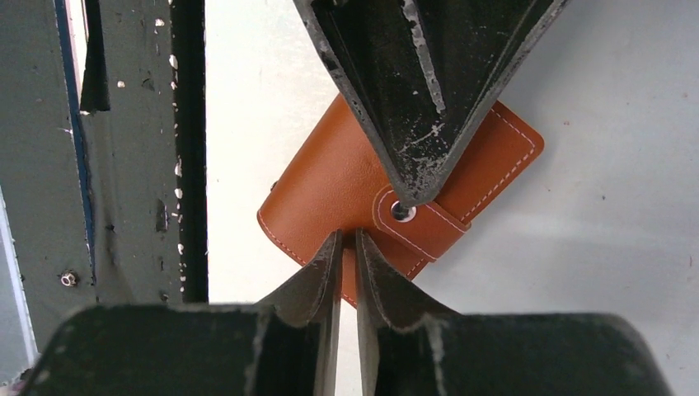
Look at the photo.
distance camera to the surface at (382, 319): 6.5 centimeters
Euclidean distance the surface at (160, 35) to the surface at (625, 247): 23.4 centimeters
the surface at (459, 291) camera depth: 17.7 centimeters
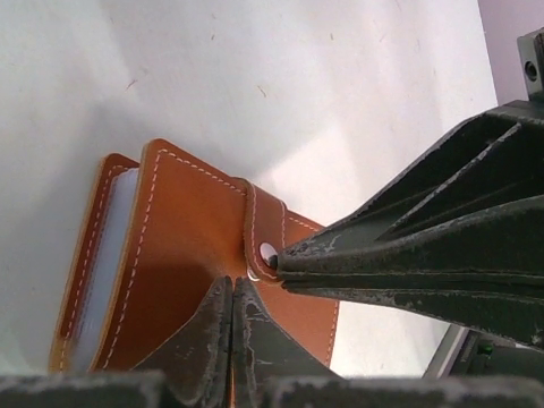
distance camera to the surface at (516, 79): 56.0 centimeters
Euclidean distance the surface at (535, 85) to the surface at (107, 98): 12.8 centimeters
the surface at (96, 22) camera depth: 15.5 centimeters
